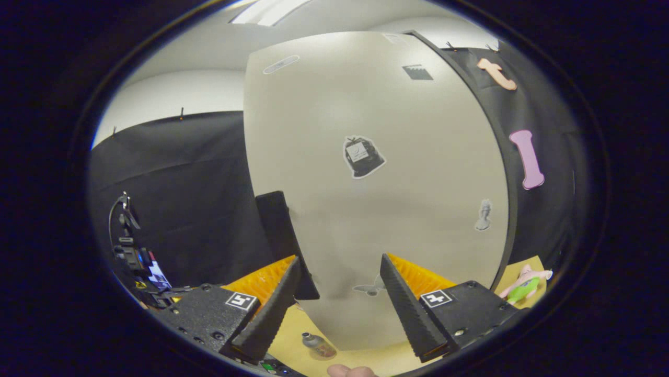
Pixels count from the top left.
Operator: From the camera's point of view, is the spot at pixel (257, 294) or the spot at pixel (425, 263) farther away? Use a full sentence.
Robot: Between the spot at pixel (425, 263) and the spot at pixel (257, 294), the greater distance from the camera belongs to the spot at pixel (425, 263).
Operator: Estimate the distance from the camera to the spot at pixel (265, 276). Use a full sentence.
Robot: The distance between the lens and the spot at pixel (265, 276) is 10.2 centimeters.
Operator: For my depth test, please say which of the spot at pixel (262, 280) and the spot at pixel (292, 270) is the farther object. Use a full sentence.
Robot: Comparing the spot at pixel (262, 280) with the spot at pixel (292, 270), the object at greater depth is the spot at pixel (292, 270).
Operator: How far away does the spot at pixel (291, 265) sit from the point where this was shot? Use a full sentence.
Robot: Looking through the camera, the spot at pixel (291, 265) is about 12.6 centimeters away.
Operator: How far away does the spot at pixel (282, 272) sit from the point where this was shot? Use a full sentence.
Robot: In camera coordinates, the spot at pixel (282, 272) has a depth of 11.2 centimeters.
